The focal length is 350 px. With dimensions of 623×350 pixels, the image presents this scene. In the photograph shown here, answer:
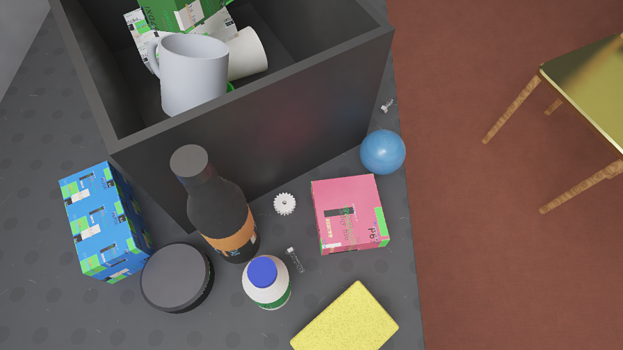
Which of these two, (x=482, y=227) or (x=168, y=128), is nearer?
(x=168, y=128)

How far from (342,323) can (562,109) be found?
6.001ft

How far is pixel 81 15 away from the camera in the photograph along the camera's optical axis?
1.626 feet

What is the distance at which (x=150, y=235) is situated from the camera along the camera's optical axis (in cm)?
48.7

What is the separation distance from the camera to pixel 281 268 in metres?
0.382

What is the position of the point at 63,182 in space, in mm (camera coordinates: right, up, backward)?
(-316, -10, -446)

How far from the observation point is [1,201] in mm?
508

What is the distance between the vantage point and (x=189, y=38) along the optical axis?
429 mm

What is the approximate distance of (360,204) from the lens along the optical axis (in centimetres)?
47.6

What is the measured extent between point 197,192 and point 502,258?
140.0 centimetres

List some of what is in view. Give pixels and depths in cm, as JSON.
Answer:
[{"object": "sponge", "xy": [348, 324], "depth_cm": 40.6}, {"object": "bottle", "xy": [216, 205], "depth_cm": 32.5}, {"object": "mug", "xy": [188, 73], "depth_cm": 38.3}, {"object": "box", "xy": [106, 223], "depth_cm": 42.3}]

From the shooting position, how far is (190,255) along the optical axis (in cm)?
44.0

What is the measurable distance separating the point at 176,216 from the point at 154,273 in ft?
0.246

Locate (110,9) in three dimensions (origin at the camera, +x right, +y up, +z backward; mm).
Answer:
(-331, 273, -577)

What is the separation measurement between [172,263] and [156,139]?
0.637ft

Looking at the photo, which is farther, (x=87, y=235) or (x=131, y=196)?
(x=131, y=196)

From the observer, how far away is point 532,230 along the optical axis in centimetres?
142.4

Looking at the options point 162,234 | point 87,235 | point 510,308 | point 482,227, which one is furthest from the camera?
point 482,227
